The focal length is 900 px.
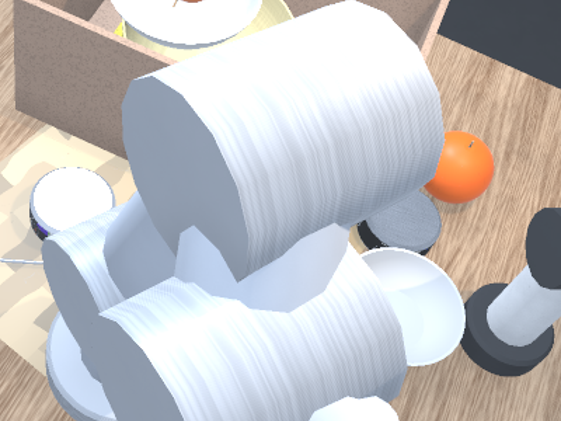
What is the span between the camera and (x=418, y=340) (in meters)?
0.922

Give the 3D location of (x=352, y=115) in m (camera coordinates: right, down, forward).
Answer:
(0.032, -0.043, 0.411)

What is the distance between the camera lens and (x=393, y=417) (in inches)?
17.62

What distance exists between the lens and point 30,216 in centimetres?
88.3

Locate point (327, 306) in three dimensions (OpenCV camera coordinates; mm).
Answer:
(22, 45, 425)

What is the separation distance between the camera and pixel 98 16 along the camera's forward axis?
41.85 inches

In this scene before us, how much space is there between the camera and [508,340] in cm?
90.3

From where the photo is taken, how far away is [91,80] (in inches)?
34.70

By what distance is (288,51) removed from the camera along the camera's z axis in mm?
414

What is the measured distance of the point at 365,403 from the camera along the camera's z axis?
0.438 m

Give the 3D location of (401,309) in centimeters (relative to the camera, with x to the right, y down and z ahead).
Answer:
(12.3, 10.1, 93.8)

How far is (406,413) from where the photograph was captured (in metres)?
0.880
